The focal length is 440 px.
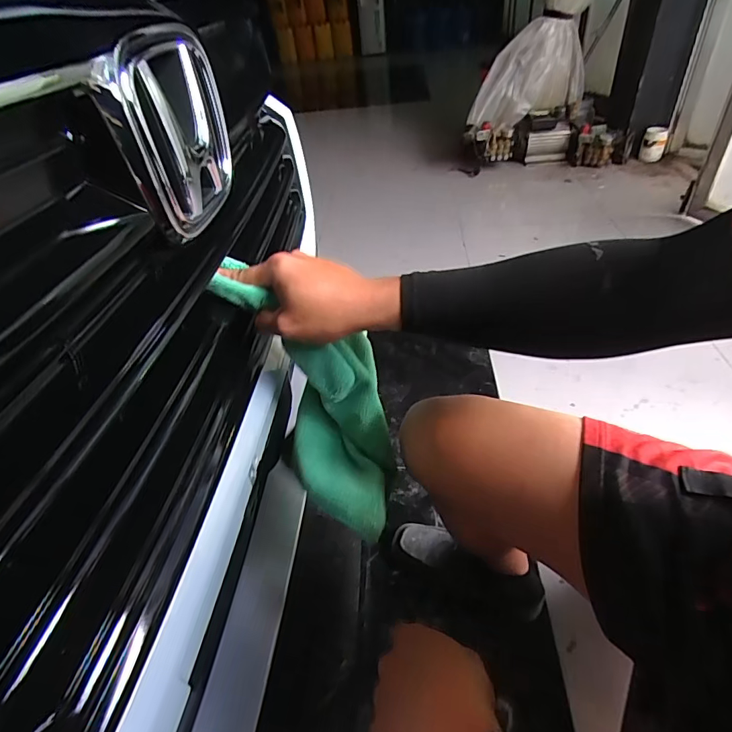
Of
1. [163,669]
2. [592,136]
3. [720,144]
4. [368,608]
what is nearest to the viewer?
[163,669]

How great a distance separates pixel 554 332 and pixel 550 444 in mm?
104

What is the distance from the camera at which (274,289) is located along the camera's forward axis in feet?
1.272

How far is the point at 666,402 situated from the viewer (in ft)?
3.523

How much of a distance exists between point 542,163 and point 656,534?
8.652ft

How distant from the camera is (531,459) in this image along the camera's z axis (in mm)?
402

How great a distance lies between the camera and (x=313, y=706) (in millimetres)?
687

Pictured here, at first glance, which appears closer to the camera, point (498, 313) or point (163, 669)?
point (163, 669)

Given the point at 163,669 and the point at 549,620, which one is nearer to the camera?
the point at 163,669

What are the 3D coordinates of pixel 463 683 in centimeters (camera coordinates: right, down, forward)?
(6.0, 19.6, 27.4)

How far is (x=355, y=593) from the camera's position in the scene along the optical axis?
0.820 metres

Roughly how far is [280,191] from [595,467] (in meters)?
0.604

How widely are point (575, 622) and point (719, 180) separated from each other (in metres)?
1.773

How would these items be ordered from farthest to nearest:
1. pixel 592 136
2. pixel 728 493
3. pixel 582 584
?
pixel 592 136 → pixel 582 584 → pixel 728 493

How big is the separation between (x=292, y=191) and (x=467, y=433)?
0.508 meters

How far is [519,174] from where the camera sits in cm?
255.3

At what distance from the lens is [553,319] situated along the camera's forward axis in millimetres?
375

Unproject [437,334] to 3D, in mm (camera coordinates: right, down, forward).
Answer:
(64, -28, 396)

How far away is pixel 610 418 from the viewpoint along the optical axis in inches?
43.37

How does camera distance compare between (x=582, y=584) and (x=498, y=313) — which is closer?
(x=498, y=313)

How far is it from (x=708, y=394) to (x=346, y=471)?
1.028m

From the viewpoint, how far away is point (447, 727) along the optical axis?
0.244 metres

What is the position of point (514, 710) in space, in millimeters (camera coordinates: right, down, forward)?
(226, 524, 673)
